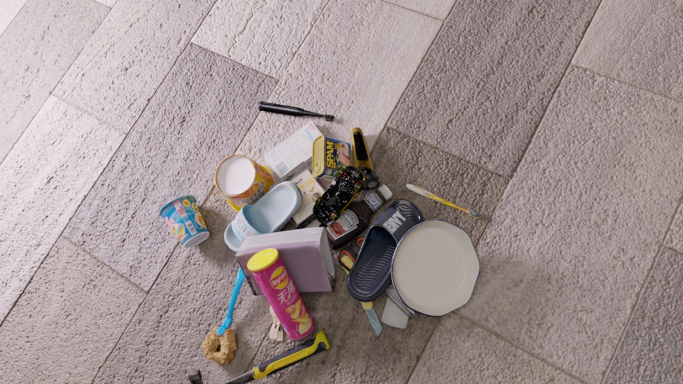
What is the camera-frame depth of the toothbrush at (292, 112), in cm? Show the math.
Edge pixels: (258, 105), (334, 118)
Physical size across the view ≈ 20.5 cm
Apparent size = √((334 − 258)² + (118 − 105)²) = 77 px
Focal length ≈ 490 px
Distance = focal length × physical size / apparent size = 490 × 20.5 / 77 = 130.5 cm
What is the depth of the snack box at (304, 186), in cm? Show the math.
Edge pixels: (283, 175), (313, 220)
Physical size across the view ≈ 13.3 cm
Apparent size = √((313 − 283)² + (220 − 175)²) = 54 px
Distance = focal length × physical size / apparent size = 490 × 13.3 / 54 = 120.7 cm
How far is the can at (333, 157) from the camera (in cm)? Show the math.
Edge pixels: (329, 138), (329, 178)
Physical size across the view ≈ 10.0 cm
Apparent size = 178 − 138 = 40 px
Distance = focal length × physical size / apparent size = 490 × 10.0 / 40 = 122.5 cm
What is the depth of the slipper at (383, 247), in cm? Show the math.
Edge pixels: (409, 200), (356, 299)
Physical size across the view ≈ 25.2 cm
Apparent size = √((409 − 356)² + (299 − 200)²) = 112 px
Distance = focal length × physical size / apparent size = 490 × 25.2 / 112 = 110.2 cm
